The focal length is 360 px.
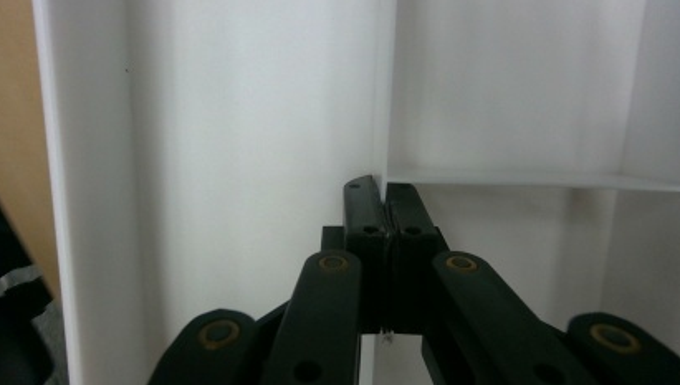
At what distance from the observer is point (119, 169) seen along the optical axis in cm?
17.1

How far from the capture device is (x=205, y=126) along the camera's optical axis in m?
0.179

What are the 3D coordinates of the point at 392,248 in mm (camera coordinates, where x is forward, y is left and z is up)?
(86, -13, -13)

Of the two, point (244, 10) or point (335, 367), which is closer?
point (335, 367)

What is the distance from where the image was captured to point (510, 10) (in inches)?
6.61

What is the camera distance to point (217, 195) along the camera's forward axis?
18.5 centimetres

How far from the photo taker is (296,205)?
0.184 m

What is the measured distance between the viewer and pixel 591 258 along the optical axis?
0.611 ft

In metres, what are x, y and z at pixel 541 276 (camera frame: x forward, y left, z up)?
(0.188, -0.106, -0.044)

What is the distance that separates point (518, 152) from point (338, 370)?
162mm

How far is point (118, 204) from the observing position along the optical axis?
0.172 meters

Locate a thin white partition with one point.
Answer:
(384, 93)

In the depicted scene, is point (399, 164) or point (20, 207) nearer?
point (399, 164)

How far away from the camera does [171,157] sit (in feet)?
0.596

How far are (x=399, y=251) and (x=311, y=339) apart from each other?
1.35 inches

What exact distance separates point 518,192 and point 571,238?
0.038m

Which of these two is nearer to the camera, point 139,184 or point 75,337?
point 75,337
